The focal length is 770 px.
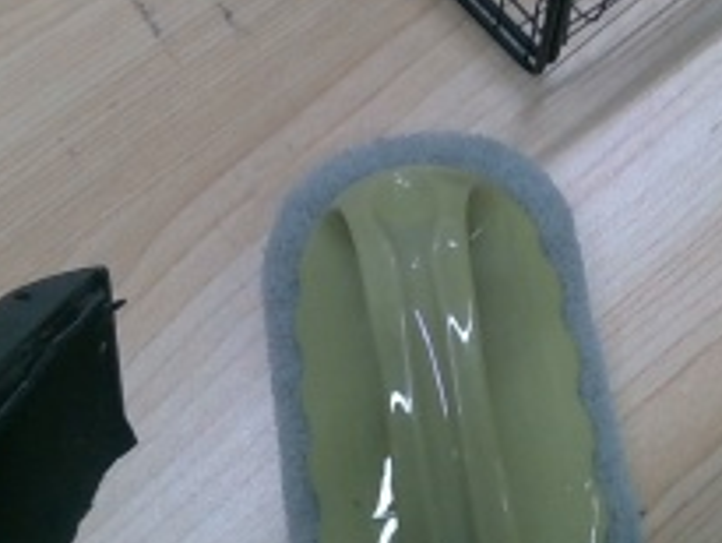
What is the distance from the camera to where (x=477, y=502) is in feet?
0.50

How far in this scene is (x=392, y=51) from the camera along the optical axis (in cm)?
22.6

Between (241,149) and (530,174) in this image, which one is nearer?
(530,174)

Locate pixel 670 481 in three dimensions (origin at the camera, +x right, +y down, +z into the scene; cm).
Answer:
(7.5, 5.1, 18.6)

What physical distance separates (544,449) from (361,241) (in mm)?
58

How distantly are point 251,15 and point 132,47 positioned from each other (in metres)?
0.04

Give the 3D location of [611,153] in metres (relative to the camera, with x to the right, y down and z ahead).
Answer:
(0.069, -0.033, 0.209)

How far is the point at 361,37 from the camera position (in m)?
0.23

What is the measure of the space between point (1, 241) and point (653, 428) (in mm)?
189

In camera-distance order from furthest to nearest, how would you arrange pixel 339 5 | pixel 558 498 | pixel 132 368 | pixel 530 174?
pixel 339 5 → pixel 132 368 → pixel 530 174 → pixel 558 498

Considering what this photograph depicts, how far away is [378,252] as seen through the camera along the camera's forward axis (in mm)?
164

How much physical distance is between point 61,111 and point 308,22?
0.266 ft

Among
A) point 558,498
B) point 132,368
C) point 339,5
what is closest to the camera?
point 558,498

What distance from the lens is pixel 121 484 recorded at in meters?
0.20

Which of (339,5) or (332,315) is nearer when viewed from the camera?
(332,315)

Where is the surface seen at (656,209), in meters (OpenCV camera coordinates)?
(0.079, -0.017, 0.204)

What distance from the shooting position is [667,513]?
0.18m

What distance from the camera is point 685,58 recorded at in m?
0.21

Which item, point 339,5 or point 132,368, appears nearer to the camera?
point 132,368

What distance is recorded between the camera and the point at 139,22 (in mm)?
240

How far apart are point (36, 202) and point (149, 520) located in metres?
0.10

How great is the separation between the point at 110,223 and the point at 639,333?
15.0 centimetres

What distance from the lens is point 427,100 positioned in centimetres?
22.1
